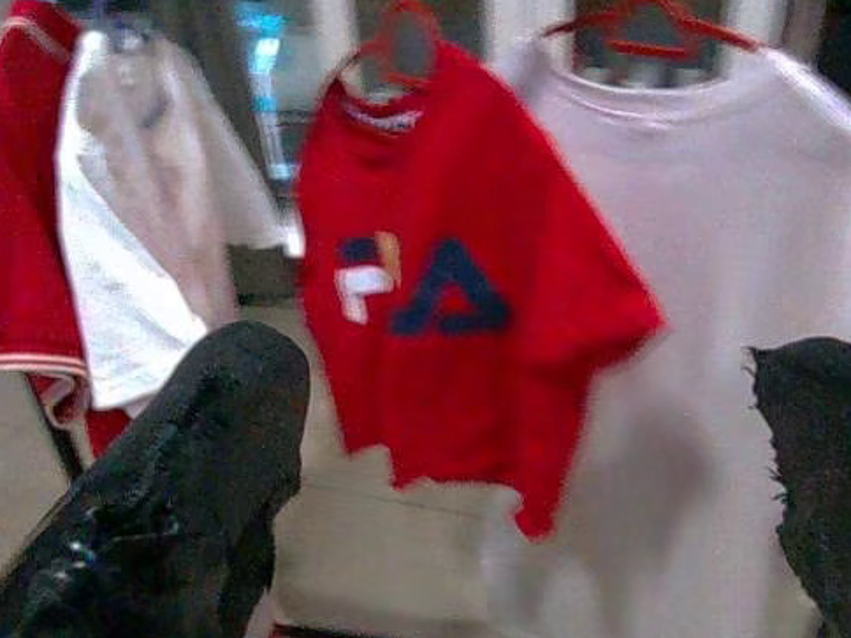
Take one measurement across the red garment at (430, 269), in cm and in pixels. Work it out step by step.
Real size ~ 38.5 cm
Opposite edges: (321, 105), (567, 474)
Apparent size = sqrt((567 - 321)**2 + (474 - 105)**2) = 443 px
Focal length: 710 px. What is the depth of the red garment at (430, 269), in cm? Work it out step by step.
Distance = focal length * real size / apparent size = 710 * 38.5 / 443 = 61.7 cm
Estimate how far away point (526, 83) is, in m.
0.561
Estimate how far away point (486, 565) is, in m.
0.923
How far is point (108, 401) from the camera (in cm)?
51.9
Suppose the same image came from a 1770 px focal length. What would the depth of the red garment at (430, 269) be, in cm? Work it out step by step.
Distance = focal length * real size / apparent size = 1770 * 38.5 / 443 = 153.8 cm
